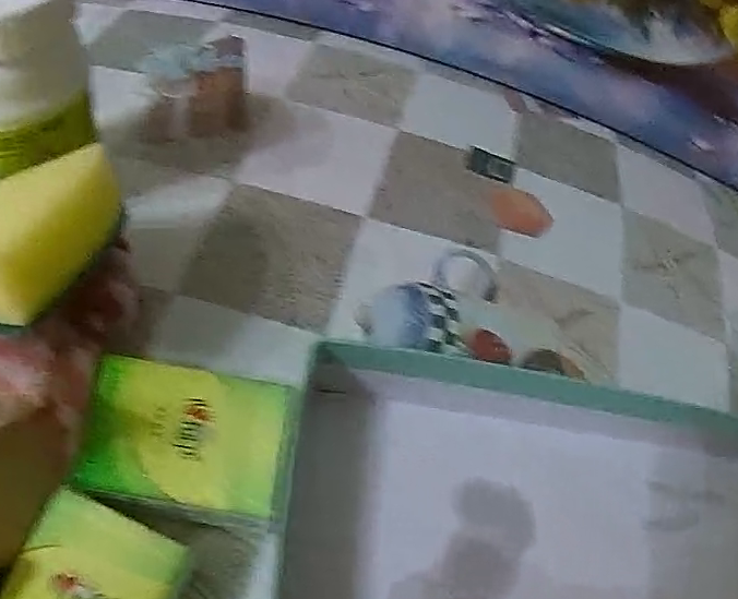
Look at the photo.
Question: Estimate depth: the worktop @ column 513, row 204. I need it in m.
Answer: It's about 0.323 m away.

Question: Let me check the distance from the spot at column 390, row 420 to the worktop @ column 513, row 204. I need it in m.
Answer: 0.141 m

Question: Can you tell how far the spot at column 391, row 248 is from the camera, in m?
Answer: About 0.290 m.

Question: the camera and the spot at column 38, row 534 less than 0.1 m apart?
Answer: No

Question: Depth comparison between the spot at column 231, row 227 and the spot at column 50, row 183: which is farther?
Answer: The spot at column 231, row 227.

